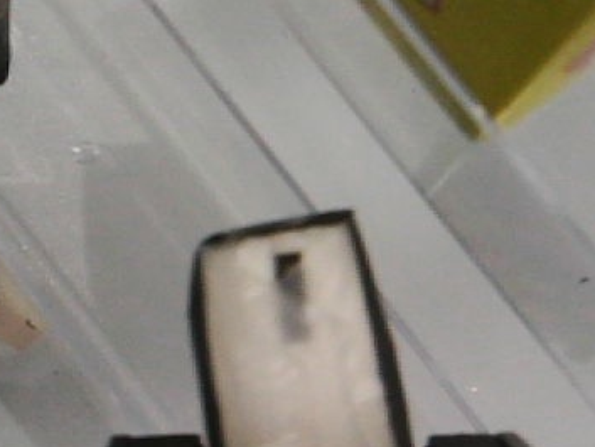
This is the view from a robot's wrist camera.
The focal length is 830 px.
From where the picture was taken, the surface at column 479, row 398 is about 26.5 centimeters away.
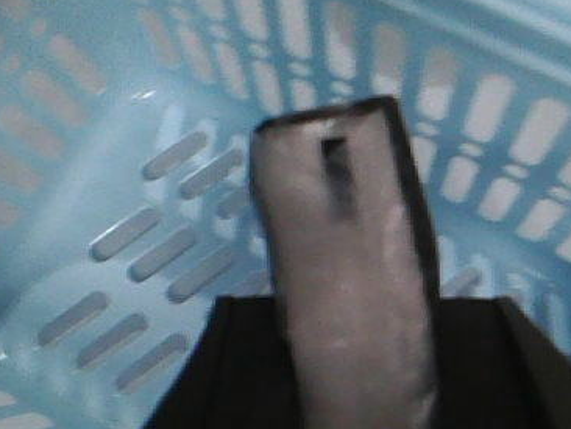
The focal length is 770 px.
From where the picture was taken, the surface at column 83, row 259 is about 38.7 centimeters away.
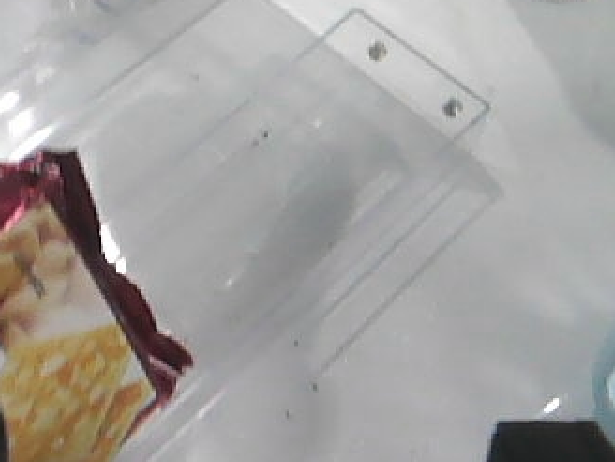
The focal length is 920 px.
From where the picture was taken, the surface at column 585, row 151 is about 42.5 centimeters away.
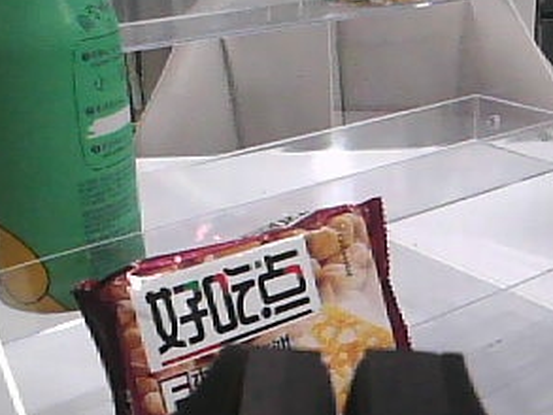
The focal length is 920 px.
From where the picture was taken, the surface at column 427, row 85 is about 107.1 centimeters away.
